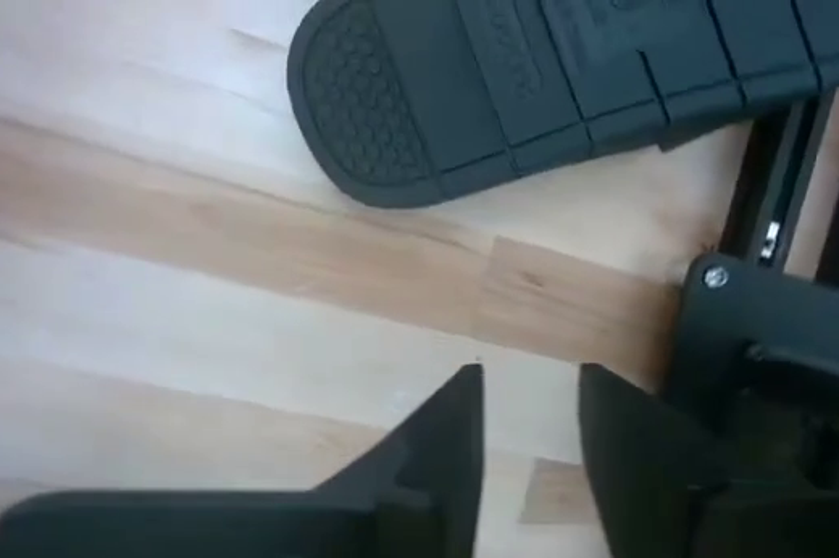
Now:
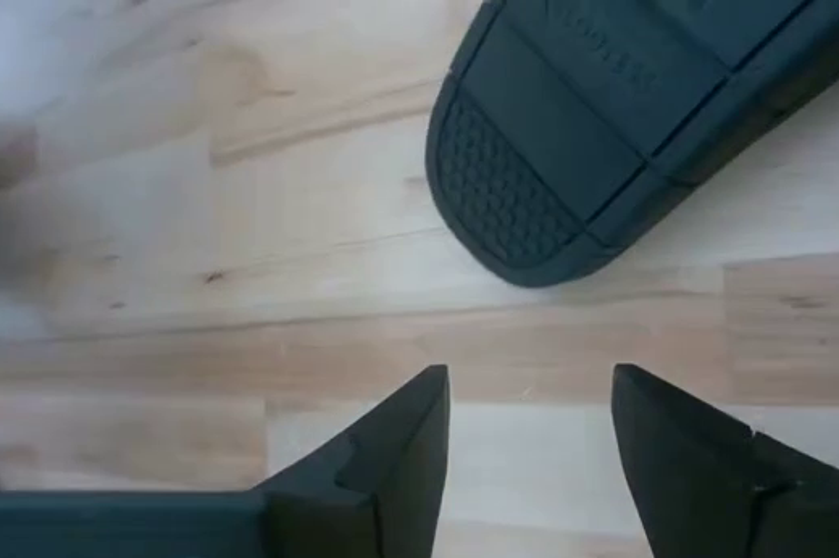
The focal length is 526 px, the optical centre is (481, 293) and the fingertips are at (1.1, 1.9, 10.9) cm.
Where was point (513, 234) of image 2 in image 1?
[366, 151]
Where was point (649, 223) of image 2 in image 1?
[475, 190]
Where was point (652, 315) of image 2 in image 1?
[434, 254]
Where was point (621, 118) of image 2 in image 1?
[501, 108]
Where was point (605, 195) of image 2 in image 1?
[465, 159]
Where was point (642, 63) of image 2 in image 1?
[530, 78]
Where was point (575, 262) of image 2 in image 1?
[412, 197]
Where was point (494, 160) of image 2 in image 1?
[374, 79]
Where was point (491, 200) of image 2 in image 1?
[355, 112]
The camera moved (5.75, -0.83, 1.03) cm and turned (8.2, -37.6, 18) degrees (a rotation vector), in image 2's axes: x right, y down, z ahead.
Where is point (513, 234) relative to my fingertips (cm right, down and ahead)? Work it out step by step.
Same point in image 1: (366, 151)
Lens distortion: small
With the camera's turn undone = (366, 151) rotated by (-8.2, 37.6, -18) degrees = (692, 212)
Disparity in x = 692 - 513 = 179 px
Pixels from centre = 692 - 481 = 211 px
Depth = (focal length * move right - pixels from centre * move ahead) / disparity = (526 * 5.75 - 211 * 1.03) / 179 = (3024.5 - 217.33) / 179 = 2807.17 / 179 = 15.7 cm
Right of the camera = (x - centre x) * depth / focal length = (513 - 481) * 15.7 / 526 = 1.0 cm
Down from the camera = (y - centre y) * depth / focal length = (234 - 293) * 15.7 / 526 = -1.8 cm
Offset = (right, down, depth) - fingertips = (1.0, -1.8, 15.7) - (1.1, 1.9, 10.9) = (-0.1, -3.7, 4.8) cm
Would closing now pinch that exact spot? no
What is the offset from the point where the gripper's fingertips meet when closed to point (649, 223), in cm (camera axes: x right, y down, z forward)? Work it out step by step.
Same point in image 1: (475, 190)
Lens distortion: small
With the camera's turn undone = (475, 190) rotated by (-8.2, 37.6, -18) degrees = (836, 199)
Disparity in x = 836 - 649 = 187 px
Pixels from centre = 836 - 481 = 355 px
Depth = (focal length * move right - pixels from centre * move ahead) / disparity = (526 * 5.75 - 355 * 1.03) / 187 = (3024.5 - 365.65) / 187 = 2658.85 / 187 = 14.2 cm
Right of the camera = (x - centre x) * depth / focal length = (649 - 481) * 14.2 / 526 = 4.5 cm
Down from the camera = (y - centre y) * depth / focal length = (223 - 293) * 14.2 / 526 = -1.9 cm
Offset = (right, down, depth) - fingertips = (4.5, -1.9, 14.2) - (1.1, 1.9, 10.9) = (3.4, -3.8, 3.3) cm
Would closing now pinch that exact spot? no
